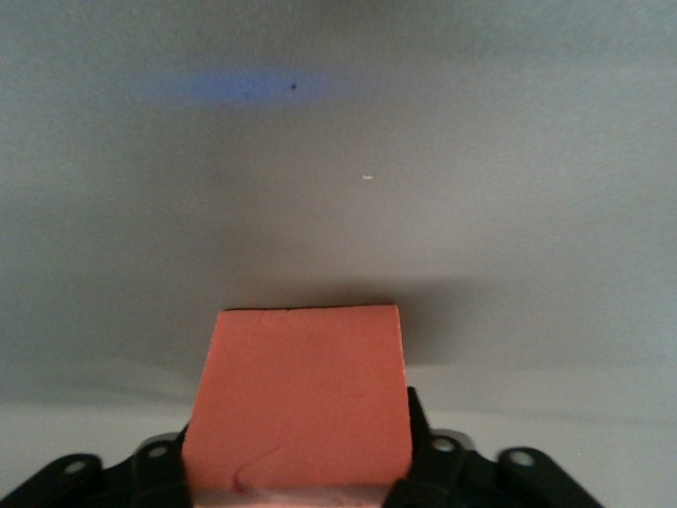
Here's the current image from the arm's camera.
est. distance the orange block at column 298, row 397 to the point at column 489, row 250 (inches) = 3.0
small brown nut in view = no
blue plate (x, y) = not in view
